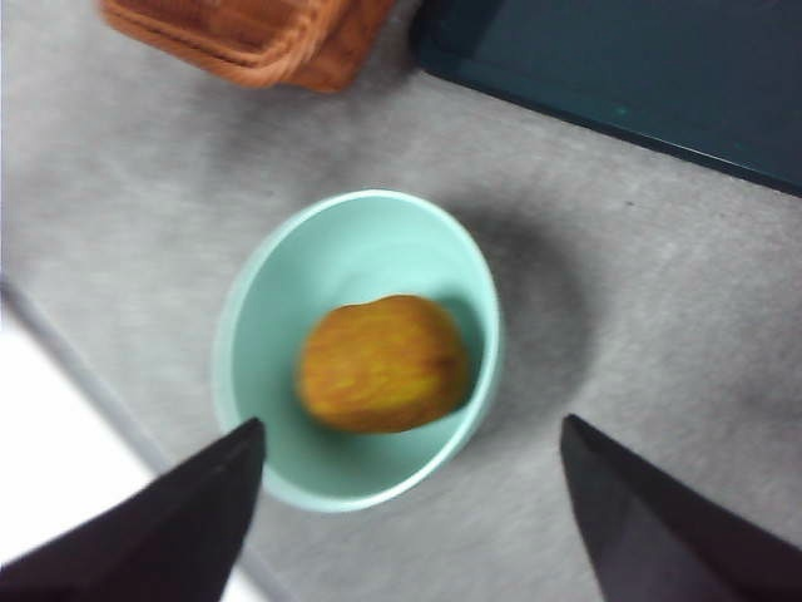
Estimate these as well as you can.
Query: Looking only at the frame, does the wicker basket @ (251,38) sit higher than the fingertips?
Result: Yes.
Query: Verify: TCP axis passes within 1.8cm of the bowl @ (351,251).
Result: No.
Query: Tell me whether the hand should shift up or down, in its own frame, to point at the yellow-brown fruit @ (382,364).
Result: down
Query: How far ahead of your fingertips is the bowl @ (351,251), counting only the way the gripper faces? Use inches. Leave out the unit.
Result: 5.8
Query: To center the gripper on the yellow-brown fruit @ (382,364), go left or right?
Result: left
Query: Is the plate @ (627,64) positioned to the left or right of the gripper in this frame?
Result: right
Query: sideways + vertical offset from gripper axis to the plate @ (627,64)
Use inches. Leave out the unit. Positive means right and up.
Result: [3.7, 3.1]
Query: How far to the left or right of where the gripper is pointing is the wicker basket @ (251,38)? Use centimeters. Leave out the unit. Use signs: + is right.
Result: -9.9
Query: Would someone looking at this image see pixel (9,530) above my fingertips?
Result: No.
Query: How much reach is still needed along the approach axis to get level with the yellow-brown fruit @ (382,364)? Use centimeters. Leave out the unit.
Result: 8.9
